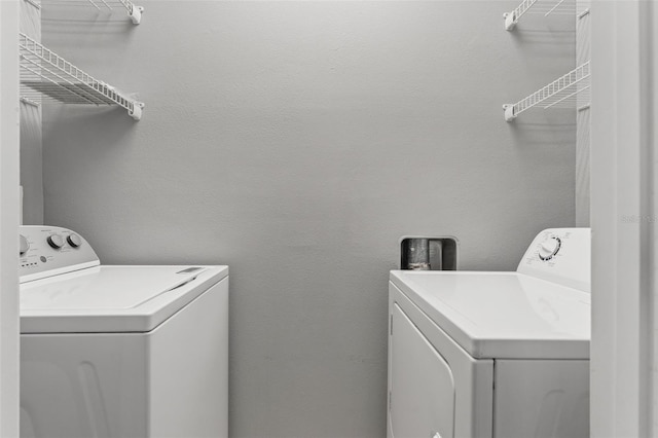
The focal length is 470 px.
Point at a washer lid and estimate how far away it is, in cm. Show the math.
Pixel: (111, 297)
Edges: (21, 312), (226, 275)
Size in pixels = sqrt((226 - 21)^2 + (312 - 275)^2) = 208 px
True size ≈ 60.0 cm
Depth = focal length * true size / size in pixels = 470 * 60.0 / 208 = 135.6 cm
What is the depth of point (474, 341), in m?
1.02
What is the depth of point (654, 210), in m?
0.71
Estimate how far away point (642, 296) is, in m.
0.72
